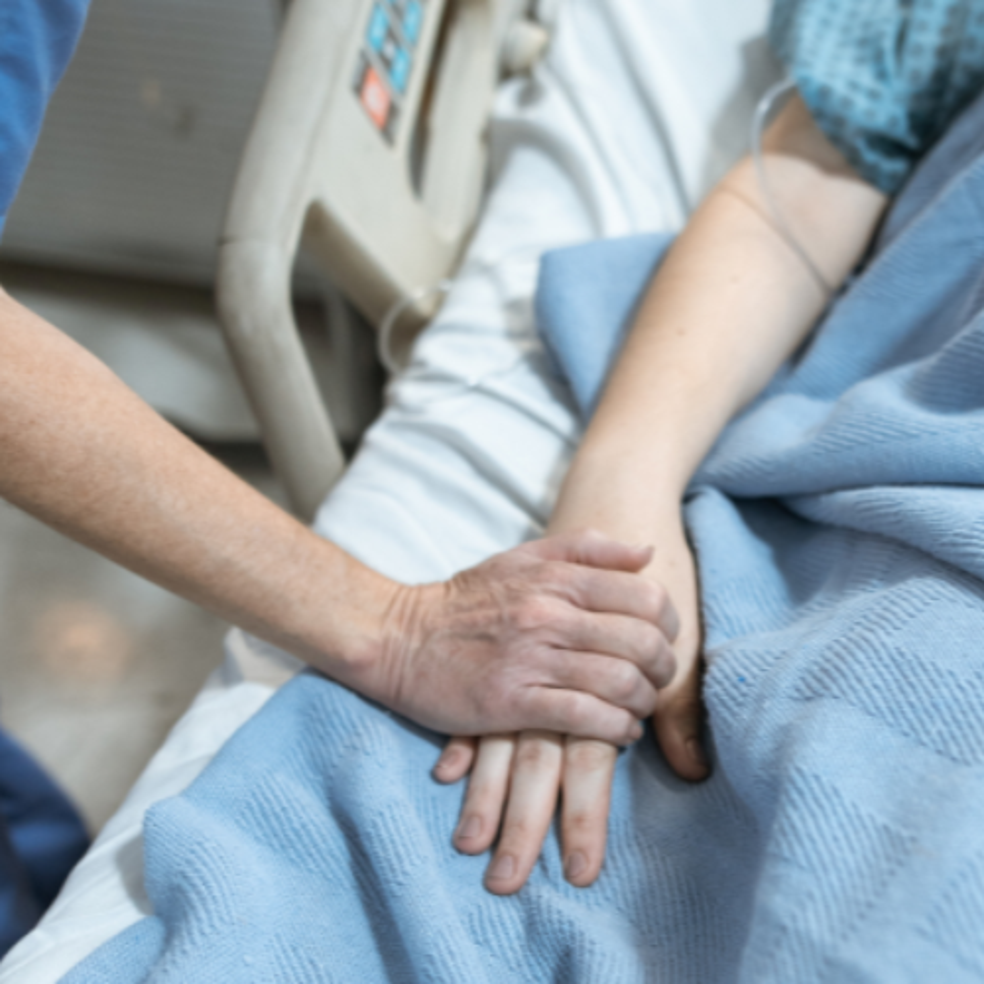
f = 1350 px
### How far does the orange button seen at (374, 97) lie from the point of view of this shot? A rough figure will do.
Around 86 cm.

